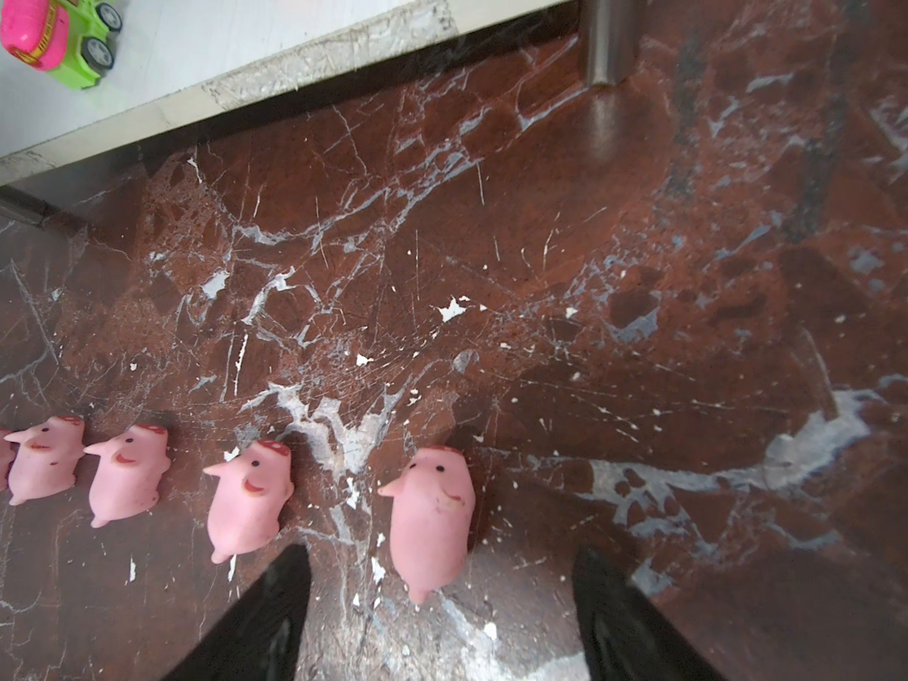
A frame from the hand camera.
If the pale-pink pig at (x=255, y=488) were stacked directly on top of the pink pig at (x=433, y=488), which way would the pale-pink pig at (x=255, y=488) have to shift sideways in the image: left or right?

Right

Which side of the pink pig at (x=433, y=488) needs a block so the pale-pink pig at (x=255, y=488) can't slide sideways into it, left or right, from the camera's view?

Left

